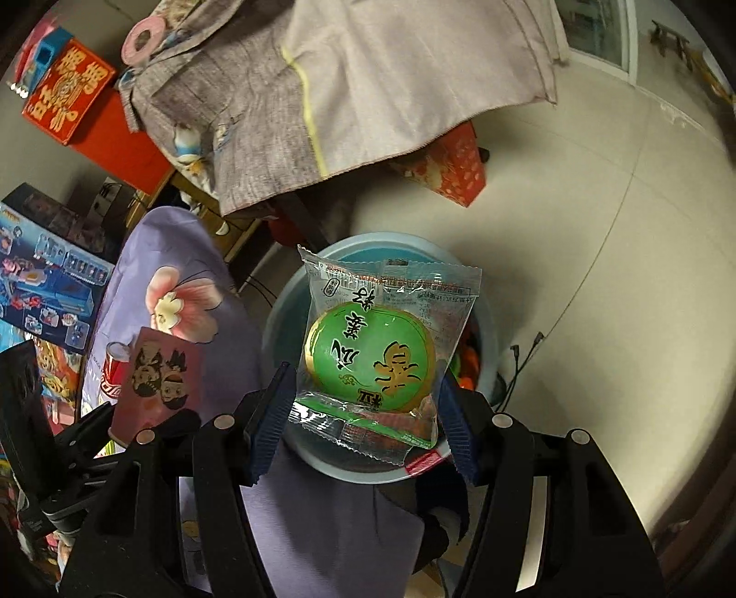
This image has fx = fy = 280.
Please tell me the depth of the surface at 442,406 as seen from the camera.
around 94 millimetres
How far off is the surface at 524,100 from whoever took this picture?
around 280 millimetres
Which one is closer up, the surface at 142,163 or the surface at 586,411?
the surface at 586,411
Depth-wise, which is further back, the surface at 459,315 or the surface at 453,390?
the surface at 459,315
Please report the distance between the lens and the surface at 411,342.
around 102 millimetres
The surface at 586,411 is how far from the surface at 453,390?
around 601 millimetres
